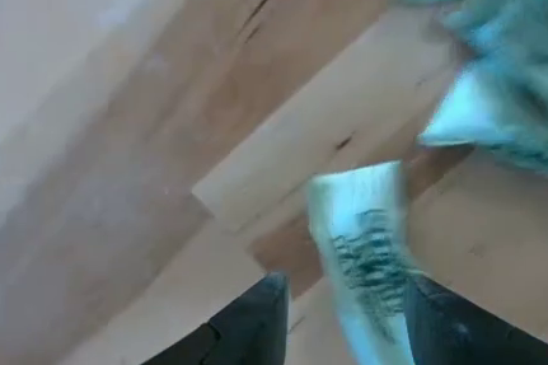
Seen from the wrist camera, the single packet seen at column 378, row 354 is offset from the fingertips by 0.008 meters to the right.
